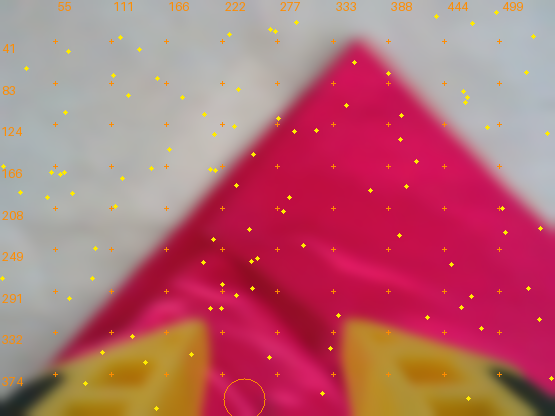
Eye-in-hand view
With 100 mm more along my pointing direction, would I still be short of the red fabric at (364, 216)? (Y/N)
N

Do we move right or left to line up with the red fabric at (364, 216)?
The red fabric at (364, 216) is positioned to the gripper's right.

